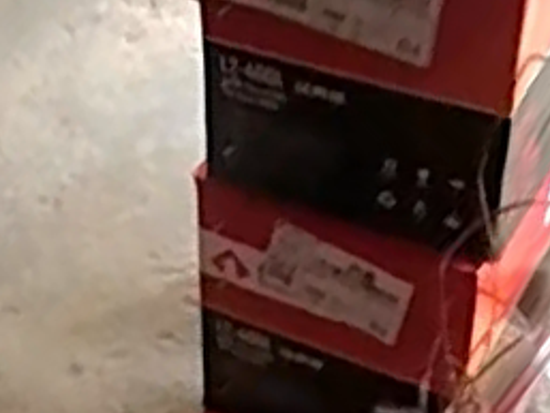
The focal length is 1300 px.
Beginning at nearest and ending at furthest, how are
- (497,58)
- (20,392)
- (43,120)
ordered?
1. (497,58)
2. (20,392)
3. (43,120)

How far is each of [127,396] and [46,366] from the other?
0.088 metres

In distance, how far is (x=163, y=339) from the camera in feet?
4.021

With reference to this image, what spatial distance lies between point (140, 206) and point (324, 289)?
603 millimetres

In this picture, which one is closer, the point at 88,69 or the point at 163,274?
the point at 163,274

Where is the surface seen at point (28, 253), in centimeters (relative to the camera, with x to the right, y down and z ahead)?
(-25.2, 4.9, 131.9)

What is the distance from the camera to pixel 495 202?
2.321 feet

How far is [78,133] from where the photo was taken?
4.848 feet

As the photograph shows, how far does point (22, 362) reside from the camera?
121.0 cm

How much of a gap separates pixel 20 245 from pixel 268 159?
62.5 cm

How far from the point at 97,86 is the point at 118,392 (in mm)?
484

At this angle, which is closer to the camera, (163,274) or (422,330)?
(422,330)

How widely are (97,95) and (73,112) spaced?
4.1cm

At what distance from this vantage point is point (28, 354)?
3.994 ft

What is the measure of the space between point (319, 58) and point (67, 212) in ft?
2.351

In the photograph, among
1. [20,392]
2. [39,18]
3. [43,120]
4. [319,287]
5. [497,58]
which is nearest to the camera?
[497,58]

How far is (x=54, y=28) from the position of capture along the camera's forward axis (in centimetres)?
162.2

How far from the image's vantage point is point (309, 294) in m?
0.792

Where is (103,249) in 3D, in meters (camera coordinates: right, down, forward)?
(-0.175, 0.044, 1.329)

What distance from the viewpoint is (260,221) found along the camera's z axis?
0.790 meters

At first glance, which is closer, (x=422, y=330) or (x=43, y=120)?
(x=422, y=330)

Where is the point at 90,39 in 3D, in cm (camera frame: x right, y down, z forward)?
(-23.0, -20.9, 161.2)

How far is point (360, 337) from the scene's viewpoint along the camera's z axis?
31.56 inches
